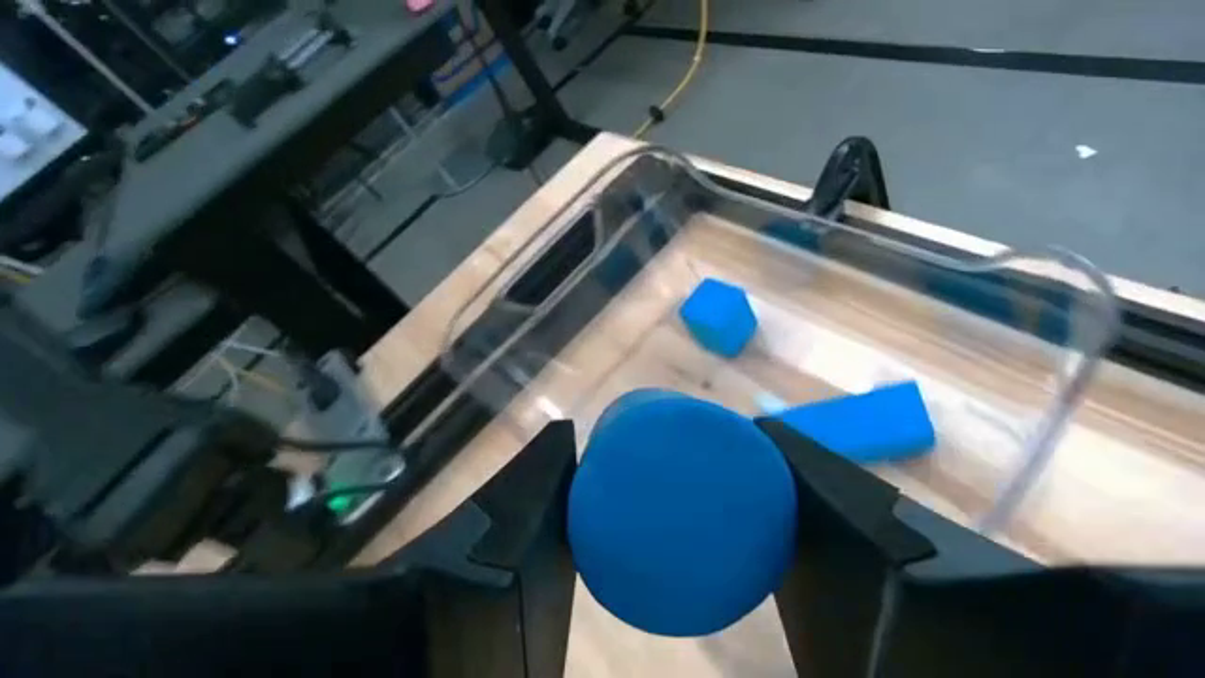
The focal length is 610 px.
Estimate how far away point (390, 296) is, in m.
1.242
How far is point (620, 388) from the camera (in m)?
0.391
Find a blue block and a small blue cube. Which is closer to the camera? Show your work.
Blue block: pixel (872, 426), depth ≈ 28.0 cm
Small blue cube: pixel (718, 311), depth ≈ 35.1 cm
Compare the depths: 28.0 < 35.1
Closer to the camera: blue block
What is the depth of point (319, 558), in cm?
39.2
